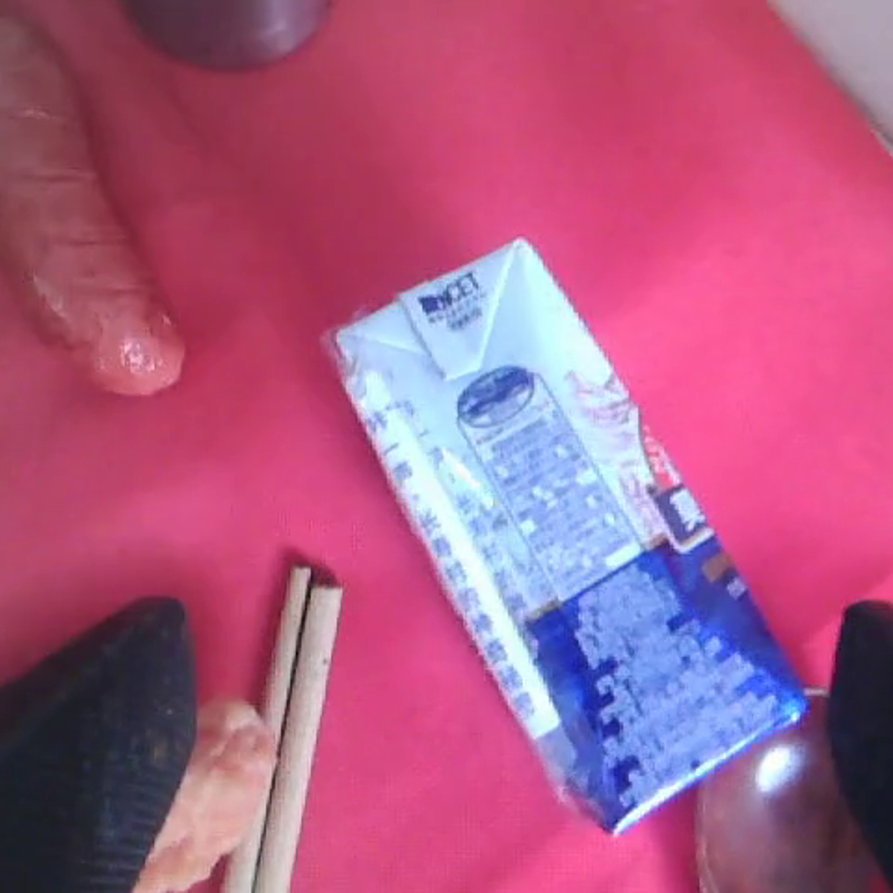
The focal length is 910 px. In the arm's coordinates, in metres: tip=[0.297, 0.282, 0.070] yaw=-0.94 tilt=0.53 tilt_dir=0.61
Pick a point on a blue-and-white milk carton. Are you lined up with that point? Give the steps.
Blue-and-white milk carton: pixel (551, 523)
Spot straight below the gripper: (509, 644)
Gap right in the image ~ 0.007 m
Gap up in the image ~ 0.021 m
Image right, in the arm's axes = (cos(yaw), sin(yaw)) = (cos(-0.94), sin(-0.94)) = (0.590, -0.808)
Image up, in the arm's axes = (-sin(yaw), cos(yaw)) = (0.808, 0.590)
Move = gap right * image right + gap up * image up = 0.007 * (0.590, -0.808) + 0.021 * (0.808, 0.590) = (0.021, 0.007) m
Target = tip + move = (0.297, 0.282) + (0.021, 0.007) = (0.318, 0.289) m
Distance to move = sqrt(0.021**2 + 0.007**2) = 0.022 m
Lined up (within 0.02 m)? 0.022 >= 0.02, so no
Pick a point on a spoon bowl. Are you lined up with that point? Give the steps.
Spoon bowl: pixel (784, 826)
Spot straight below the gripper: (509, 644)
Gap right in the image ~ 0.059 m
Gap up in the image ~ -0.038 m
Image right, in the arm's axes = (cos(yaw), sin(yaw)) = (cos(-0.94), sin(-0.94)) = (0.590, -0.808)
Image up, in the arm's axes = (-sin(yaw), cos(yaw)) = (0.808, 0.590)
Move = gap right * image right + gap up * image up = 0.059 * (0.590, -0.808) + (-0.038) * (0.808, 0.590) = (0.004, -0.070) m
Target = tip + move = (0.297, 0.282) + (0.004, -0.070) = (0.301, 0.212) m
Distance to move = sqrt(0.004**2 + (-0.070)**2) = 0.070 m
Lined up (within 0.02 m)? 0.070 >= 0.02, so no
